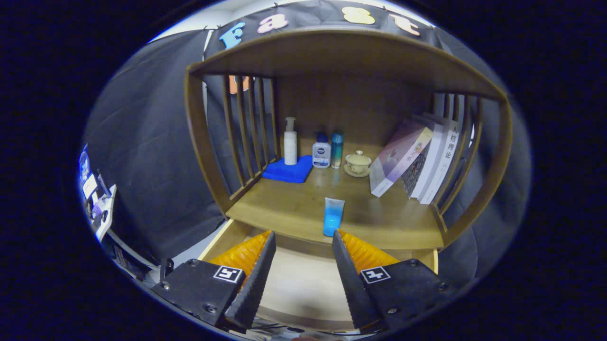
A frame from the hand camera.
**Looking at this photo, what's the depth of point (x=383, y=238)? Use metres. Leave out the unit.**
0.253

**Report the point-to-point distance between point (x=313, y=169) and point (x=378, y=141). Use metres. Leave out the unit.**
0.245

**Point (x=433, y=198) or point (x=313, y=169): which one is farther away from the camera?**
point (x=313, y=169)

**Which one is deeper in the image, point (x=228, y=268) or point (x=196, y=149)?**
point (x=196, y=149)

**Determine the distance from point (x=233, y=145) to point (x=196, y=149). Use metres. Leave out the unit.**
0.115

